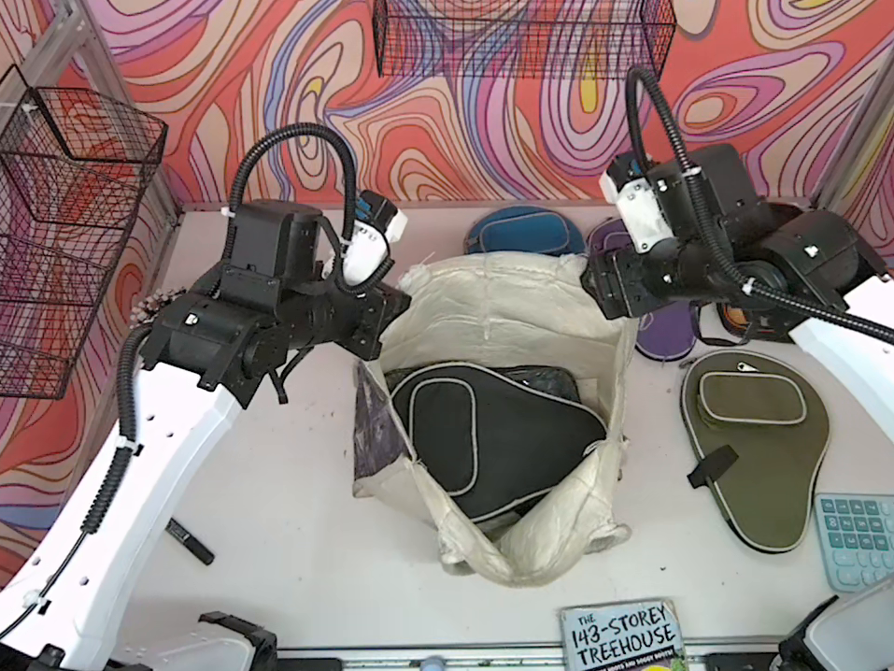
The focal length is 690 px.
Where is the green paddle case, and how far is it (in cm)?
(740, 398), 98.1 cm
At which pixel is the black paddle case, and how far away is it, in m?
(489, 442), 0.834 m
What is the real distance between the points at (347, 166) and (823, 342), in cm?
38.1
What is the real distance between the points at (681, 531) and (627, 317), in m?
0.396
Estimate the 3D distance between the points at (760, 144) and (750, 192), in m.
0.733
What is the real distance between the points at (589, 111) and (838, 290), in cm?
71.9
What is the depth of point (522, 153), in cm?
119.1
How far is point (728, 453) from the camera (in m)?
0.913
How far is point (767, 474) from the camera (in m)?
0.896
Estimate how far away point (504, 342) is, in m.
0.895
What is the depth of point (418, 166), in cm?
119.9
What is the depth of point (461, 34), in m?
1.022
